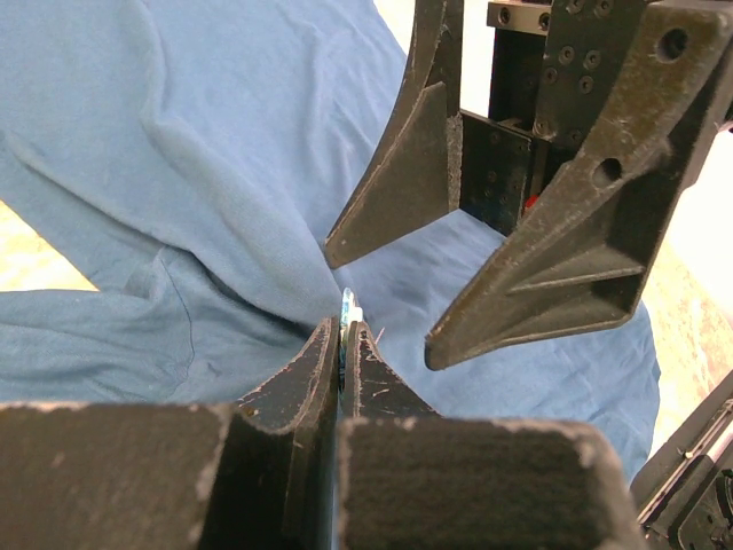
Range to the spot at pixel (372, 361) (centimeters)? 10.7 centimeters
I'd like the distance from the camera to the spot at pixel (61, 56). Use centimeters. 32.0 centimeters
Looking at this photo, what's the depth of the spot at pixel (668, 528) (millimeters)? 358 millimeters
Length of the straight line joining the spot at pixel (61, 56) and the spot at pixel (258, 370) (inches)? 10.6 inches
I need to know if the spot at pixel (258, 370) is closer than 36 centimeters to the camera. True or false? true
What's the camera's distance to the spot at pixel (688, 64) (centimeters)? 10.9 centimeters
